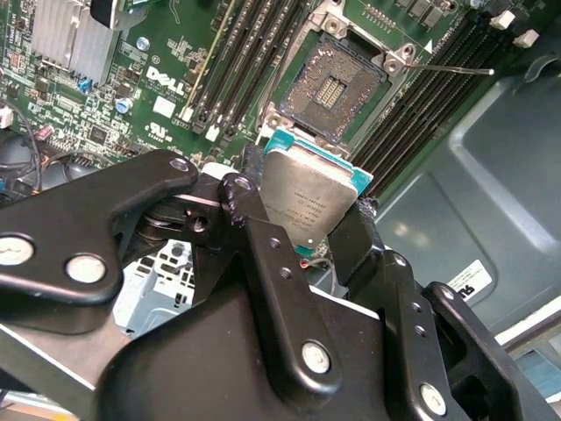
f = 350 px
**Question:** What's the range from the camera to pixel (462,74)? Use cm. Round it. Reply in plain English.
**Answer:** Looks like 23 cm.

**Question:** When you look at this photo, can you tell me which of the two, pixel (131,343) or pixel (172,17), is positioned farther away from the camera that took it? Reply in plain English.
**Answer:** Pixel (172,17), I'd say.

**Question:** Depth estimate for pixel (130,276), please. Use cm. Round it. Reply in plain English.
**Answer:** Approximately 29 cm.

